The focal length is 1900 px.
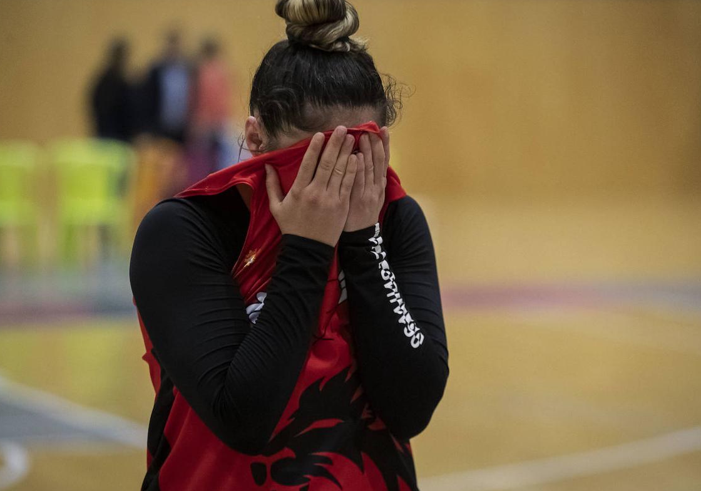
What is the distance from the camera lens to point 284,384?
2.44m

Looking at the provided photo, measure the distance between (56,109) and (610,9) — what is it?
30.3ft

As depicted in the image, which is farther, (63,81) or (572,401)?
(63,81)

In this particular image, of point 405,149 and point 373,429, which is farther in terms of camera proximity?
point 405,149

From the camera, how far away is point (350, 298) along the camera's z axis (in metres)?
2.58

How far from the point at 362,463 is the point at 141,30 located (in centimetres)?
2442

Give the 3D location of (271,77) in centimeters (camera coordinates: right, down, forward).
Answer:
(-11, -24, 268)

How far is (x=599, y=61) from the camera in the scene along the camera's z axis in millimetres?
30559

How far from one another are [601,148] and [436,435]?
22.5 meters

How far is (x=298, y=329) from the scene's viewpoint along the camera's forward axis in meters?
2.46

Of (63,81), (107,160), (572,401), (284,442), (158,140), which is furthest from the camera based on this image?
(63,81)

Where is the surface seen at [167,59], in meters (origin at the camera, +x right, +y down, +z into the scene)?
(-2.06, -2.09, 21.32)

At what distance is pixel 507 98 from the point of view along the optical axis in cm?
2979

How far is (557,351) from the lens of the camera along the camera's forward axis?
1173cm

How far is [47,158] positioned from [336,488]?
78.7ft

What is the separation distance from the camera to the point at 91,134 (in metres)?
23.9

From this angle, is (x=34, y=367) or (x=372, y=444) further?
(x=34, y=367)

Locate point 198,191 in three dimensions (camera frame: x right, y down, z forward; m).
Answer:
(-0.21, -0.07, 2.58)

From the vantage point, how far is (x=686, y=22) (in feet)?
101

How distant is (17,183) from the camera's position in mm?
17321

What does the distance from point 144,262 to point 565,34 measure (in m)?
28.0

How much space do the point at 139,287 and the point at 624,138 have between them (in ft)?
94.3

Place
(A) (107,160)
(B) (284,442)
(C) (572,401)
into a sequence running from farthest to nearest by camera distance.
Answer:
(A) (107,160) → (C) (572,401) → (B) (284,442)
